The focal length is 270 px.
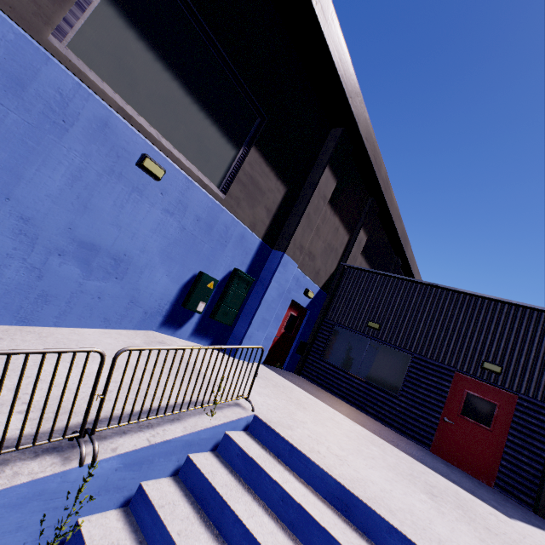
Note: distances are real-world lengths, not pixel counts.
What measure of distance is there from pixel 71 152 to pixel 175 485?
5.23 metres

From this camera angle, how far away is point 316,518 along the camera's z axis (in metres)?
2.79

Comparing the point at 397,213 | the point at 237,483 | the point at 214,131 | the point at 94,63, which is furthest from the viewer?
the point at 397,213

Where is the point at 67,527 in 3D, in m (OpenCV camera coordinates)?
(-1.83, 2.28, 2.43)

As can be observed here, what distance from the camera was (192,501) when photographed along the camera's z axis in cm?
297

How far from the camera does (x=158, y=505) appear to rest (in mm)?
2715

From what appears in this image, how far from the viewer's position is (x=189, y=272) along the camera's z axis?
6.80 meters

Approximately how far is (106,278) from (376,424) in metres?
8.48

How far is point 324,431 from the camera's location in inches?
196

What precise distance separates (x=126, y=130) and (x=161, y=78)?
138cm

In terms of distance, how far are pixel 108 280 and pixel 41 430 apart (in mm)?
3323

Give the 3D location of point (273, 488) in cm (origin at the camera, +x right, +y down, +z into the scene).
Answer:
(1, 246, 310)

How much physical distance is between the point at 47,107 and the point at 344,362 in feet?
35.1

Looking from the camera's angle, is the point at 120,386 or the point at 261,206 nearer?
the point at 120,386

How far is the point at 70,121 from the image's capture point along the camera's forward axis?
4.50 meters

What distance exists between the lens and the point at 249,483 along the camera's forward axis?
3.27 metres

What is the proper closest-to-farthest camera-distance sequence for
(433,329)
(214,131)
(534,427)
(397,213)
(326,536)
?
(326,536)
(214,131)
(534,427)
(433,329)
(397,213)

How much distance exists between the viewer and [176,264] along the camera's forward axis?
21.3 ft

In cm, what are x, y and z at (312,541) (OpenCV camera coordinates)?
(39, 267, 271)

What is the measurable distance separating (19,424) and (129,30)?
6277 mm

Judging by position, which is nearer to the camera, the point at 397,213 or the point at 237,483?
the point at 237,483

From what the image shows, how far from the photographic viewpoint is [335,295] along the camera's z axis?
11695 mm

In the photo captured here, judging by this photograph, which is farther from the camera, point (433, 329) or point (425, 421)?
point (433, 329)
